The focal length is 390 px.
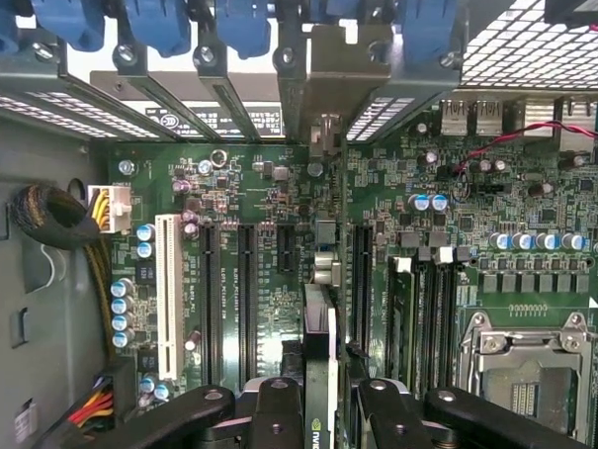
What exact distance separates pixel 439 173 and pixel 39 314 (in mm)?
203

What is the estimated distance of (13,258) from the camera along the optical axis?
0.493 ft

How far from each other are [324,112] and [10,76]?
3.62 inches

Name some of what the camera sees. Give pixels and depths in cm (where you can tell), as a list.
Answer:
- gpu (318, 327)
- silver bracket (322, 86): 10.8 cm
- green motherboard (255, 188): 21.0 cm
- processor socket (527, 372): 21.5 cm

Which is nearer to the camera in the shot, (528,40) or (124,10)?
(124,10)

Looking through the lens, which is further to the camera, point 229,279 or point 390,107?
point 229,279

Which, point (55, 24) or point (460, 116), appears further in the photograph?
point (460, 116)

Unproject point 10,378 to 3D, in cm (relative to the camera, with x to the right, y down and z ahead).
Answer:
(-11.1, 5.9, 14.8)

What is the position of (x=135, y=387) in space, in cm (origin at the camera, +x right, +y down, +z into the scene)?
(-8.8, 8.8, 20.8)

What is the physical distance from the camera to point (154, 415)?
0.086m

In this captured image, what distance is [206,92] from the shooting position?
11.9 centimetres

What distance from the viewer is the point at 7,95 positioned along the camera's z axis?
0.381 feet

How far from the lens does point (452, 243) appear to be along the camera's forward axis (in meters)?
0.212

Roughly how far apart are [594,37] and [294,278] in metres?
0.158

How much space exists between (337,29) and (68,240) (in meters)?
0.129

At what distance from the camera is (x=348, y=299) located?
21.2cm

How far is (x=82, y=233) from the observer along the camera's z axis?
162mm

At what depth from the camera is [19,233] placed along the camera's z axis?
15.3 centimetres
